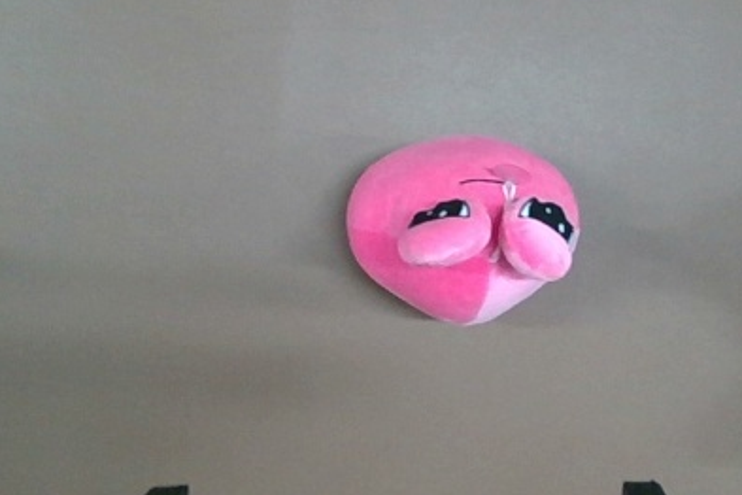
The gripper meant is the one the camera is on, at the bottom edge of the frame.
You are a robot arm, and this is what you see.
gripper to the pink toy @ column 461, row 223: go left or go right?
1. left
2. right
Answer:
2. right
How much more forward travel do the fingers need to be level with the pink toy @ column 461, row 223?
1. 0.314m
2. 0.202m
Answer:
1. 0.314m
